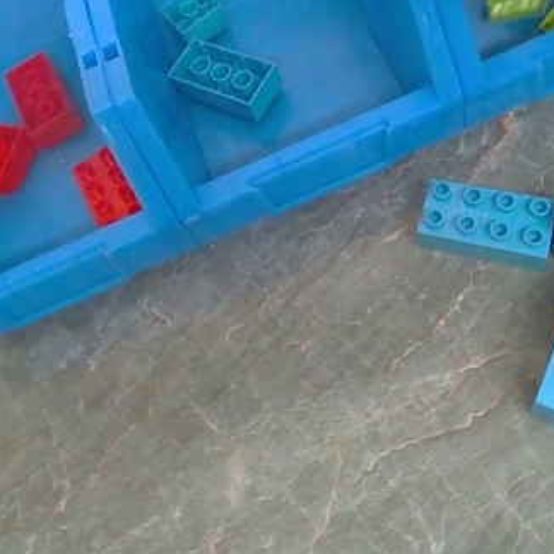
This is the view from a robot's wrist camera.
The distance separating the light blue brick at 488,224 from the fingertips is 10.2 inches.
The red studded plastic brick at 47,108 sits 15.3 inches from the gripper's fingertips.
